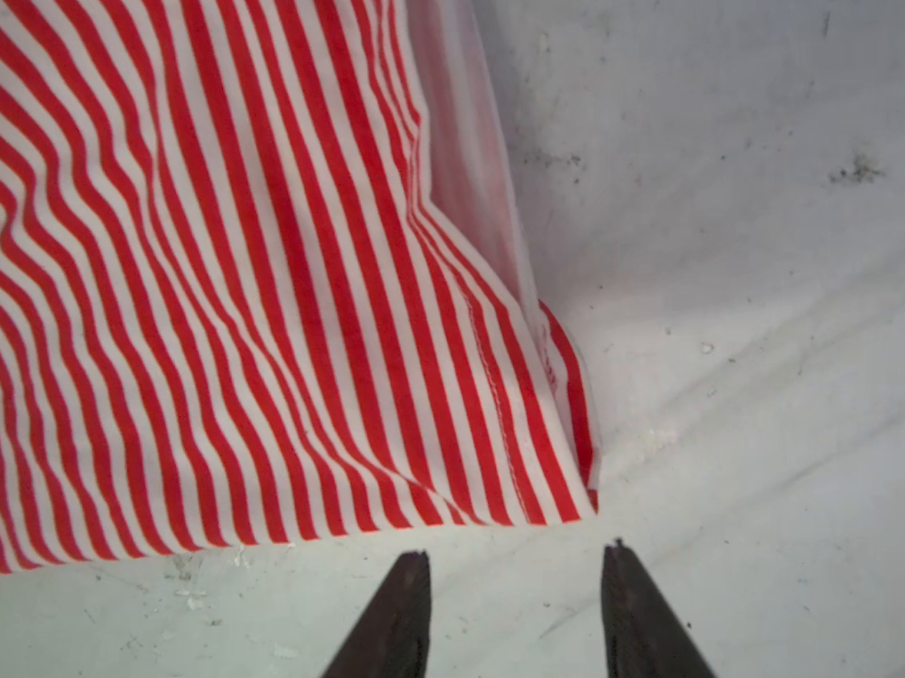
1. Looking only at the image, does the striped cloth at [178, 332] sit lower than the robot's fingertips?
no
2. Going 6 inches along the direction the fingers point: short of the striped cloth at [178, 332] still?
no
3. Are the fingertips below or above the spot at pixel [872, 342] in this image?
below
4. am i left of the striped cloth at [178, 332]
no
